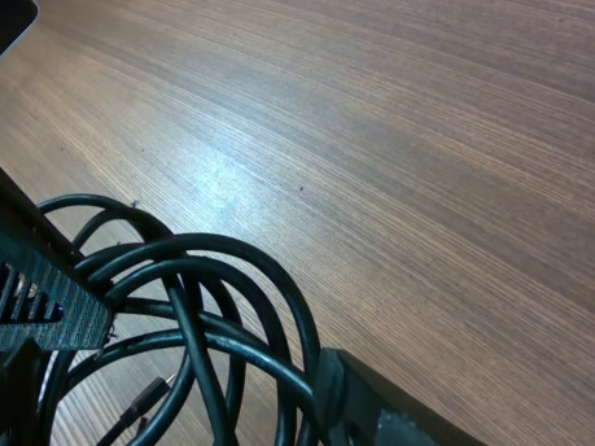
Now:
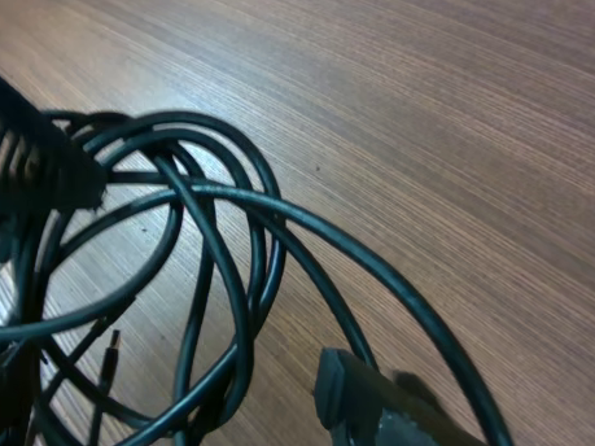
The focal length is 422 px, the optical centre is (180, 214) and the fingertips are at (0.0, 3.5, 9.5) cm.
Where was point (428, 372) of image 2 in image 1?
[405, 379]
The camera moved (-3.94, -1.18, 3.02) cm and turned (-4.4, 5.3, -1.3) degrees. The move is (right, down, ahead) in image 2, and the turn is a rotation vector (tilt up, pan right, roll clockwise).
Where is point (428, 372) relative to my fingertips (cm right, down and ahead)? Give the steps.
In image 1: (405, 379)
Lens distortion: small
With the camera's turn undone = (405, 379) rotated by (4.4, -5.3, 1.3) degrees = (349, 341)
Parallax in x = 349 - 428 = -79 px
Pixels from centre = 349 - 180 = 169 px
Depth = (focal length × move right - pixels from centre × move ahead) / parallax = (422 × (-3.94) - 169 × 3.02) / (-79) = (-1662.68 - 510.38) / (-79) = -2173.06 / (-79) = 27.5 cm
Right of the camera ≈ 16.3 cm
Down from the camera ≈ 10.5 cm
Offset = (right, down, depth) - fingertips = (16.3, 10.5, 27.5) - (0.0, 3.5, 9.5) = (16.3, 7.0, 18.0) cm
Between the fingers? no
